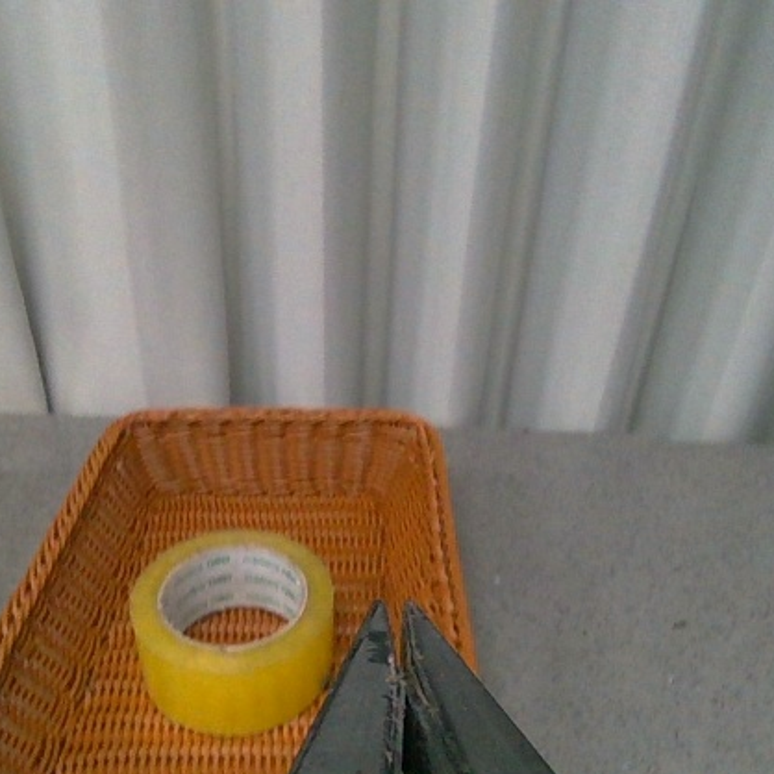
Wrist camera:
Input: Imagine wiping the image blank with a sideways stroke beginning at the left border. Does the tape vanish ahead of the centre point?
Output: yes
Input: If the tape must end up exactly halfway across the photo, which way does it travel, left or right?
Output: right
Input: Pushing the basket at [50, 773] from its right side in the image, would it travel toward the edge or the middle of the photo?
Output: the edge
